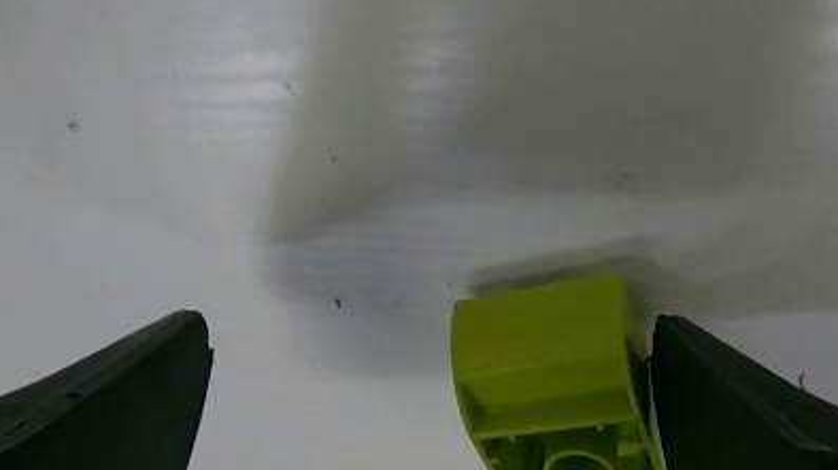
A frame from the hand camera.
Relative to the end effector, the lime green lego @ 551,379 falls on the right.
